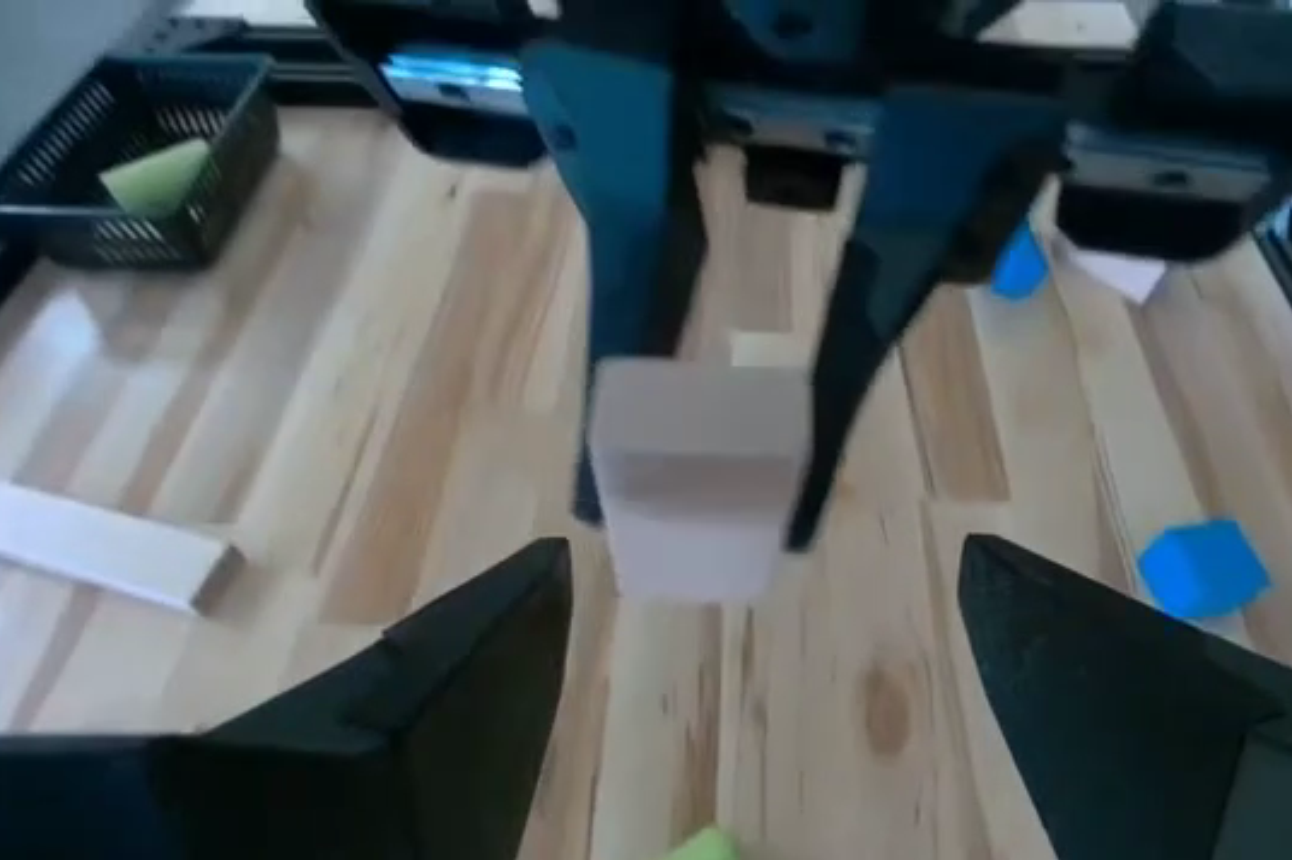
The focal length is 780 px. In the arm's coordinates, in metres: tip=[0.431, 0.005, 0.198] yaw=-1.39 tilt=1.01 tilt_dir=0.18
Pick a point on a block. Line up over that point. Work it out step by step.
Block: at (697, 478)
Spot straight below the gripper: (739, 857)
Gap right in the image ≈ -0.011 m
Gap up in the image ≈ 0.015 m
Image right, in the arm's axes = (cos(yaw), sin(yaw)) = (cos(-1.39), sin(-1.39)) = (0.180, -0.984)
Image up, in the arm's axes = (-sin(yaw), cos(yaw)) = (0.984, 0.180)
Move = gap right · image right + gap up · image up = -0.011 · (0.180, -0.984) + 0.015 · (0.984, 0.180) = (0.013, 0.014) m
New position = tip + move = (0.431, 0.005) + (0.013, 0.014) = (0.444, 0.019) m
Length of the move = √(0.013² + 0.014²) = 0.019 m
Lined up already (within 0.02 m)? 0.019 < 0.02, so yes
